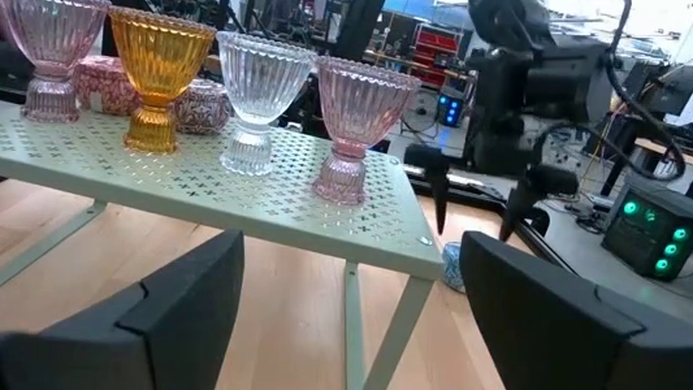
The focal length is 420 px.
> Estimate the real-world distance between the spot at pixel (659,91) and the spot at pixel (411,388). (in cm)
406.7 cm
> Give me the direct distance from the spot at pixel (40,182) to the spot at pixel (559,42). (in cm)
48.3 cm
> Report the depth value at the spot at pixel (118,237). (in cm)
41.3 cm
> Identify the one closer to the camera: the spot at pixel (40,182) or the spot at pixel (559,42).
The spot at pixel (40,182)
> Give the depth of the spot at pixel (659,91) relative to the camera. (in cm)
345.8 cm
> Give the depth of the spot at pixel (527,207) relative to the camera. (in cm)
49.8 cm
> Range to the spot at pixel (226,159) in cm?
29.5 cm
